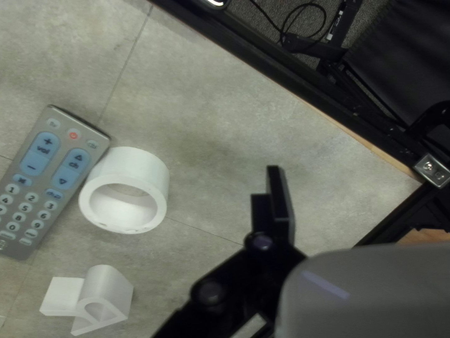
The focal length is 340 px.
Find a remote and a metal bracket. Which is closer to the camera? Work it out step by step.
Remote: at (64, 147), depth ≈ 24.8 cm
Metal bracket: at (429, 166), depth ≈ 32.1 cm
Depths: 24.8 < 32.1
Closer: remote
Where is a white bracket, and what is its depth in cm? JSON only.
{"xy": [93, 298], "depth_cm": 32.5}
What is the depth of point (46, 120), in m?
0.237
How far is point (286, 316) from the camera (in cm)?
7.1
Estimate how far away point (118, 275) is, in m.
0.361
